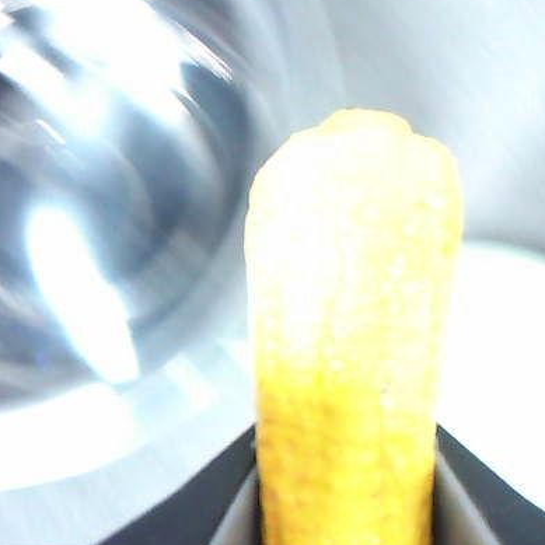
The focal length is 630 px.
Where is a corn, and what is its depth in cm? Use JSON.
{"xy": [349, 385], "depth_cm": 9.6}
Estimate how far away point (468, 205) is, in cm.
34.9
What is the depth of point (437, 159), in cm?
10.4
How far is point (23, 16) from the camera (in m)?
0.279
